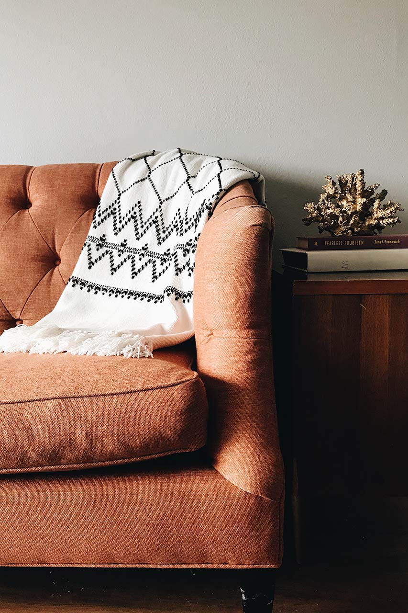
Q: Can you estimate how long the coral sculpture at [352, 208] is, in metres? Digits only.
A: 0.22
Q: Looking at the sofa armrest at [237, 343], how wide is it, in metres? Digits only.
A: 0.12
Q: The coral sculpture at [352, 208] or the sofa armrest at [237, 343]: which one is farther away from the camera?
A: coral sculpture
